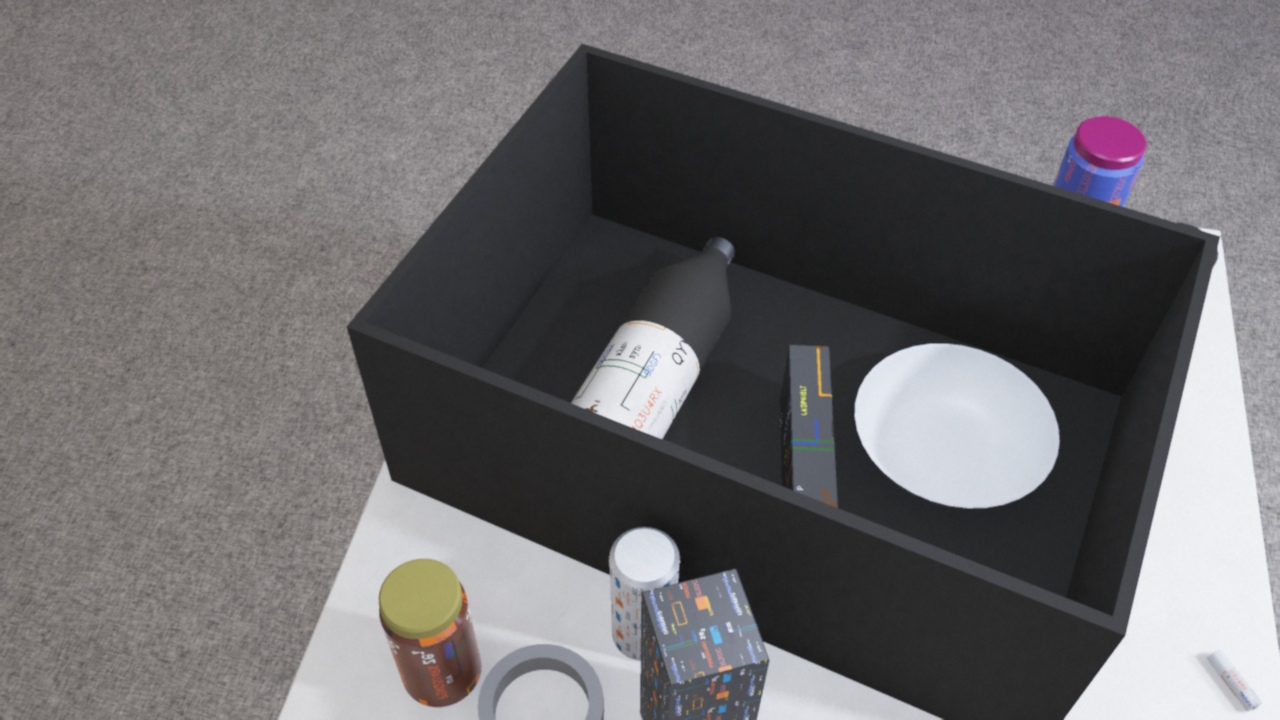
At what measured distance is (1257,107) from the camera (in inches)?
97.00

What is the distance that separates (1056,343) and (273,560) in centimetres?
119.7

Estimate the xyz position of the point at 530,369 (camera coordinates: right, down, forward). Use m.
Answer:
(-0.108, 0.009, 1.171)

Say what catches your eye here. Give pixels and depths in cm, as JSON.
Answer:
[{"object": "box", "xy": [701, 651], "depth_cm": 76.7}, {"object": "bottle", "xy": [662, 343], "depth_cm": 108.1}]

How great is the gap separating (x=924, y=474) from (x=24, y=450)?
150.0 centimetres

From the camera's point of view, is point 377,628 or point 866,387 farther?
point 866,387

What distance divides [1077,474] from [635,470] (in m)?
0.46

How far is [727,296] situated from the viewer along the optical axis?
45.25 inches

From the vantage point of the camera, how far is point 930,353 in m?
1.14

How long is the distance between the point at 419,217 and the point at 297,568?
755 millimetres

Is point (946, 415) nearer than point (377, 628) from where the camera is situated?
No

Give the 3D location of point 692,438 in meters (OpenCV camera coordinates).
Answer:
(0.050, 0.074, 1.120)

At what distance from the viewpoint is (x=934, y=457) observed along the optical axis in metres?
1.10

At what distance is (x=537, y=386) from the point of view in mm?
1158

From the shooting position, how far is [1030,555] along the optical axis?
104.4 centimetres

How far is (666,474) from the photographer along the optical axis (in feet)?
2.85

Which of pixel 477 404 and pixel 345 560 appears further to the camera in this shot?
pixel 345 560

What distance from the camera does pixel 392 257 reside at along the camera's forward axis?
7.157ft
